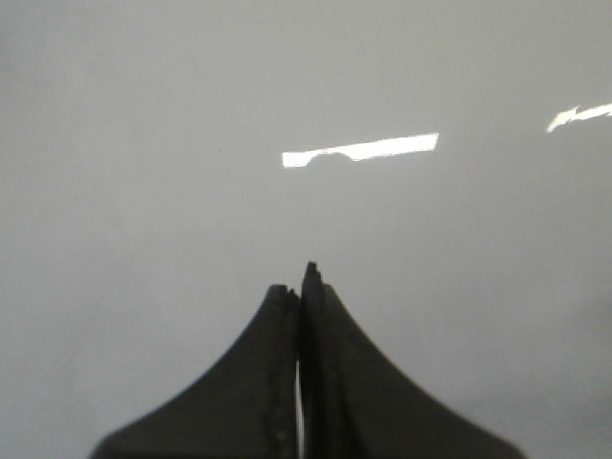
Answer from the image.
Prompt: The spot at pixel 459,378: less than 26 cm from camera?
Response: No.

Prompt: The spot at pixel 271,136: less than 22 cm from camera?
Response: No.

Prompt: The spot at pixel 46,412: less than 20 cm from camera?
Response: No.

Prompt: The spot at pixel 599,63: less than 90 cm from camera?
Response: Yes.

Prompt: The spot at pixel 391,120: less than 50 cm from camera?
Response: Yes.

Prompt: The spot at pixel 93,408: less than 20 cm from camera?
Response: No.

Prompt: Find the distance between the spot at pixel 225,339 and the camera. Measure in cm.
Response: About 37.2 cm.

